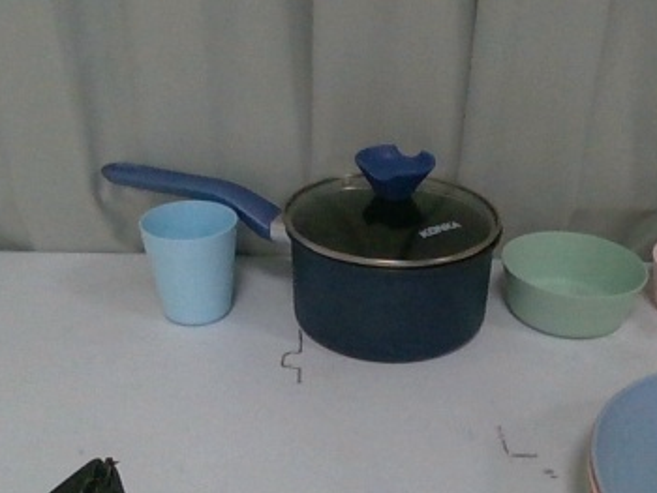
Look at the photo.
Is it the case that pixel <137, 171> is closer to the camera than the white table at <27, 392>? No.
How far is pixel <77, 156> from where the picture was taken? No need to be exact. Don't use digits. Twenty-five inches.
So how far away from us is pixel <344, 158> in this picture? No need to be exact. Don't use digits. Twenty-five inches.
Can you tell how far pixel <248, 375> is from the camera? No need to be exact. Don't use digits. Twenty-two inches.
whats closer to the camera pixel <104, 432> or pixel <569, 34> Pixel <104, 432>.
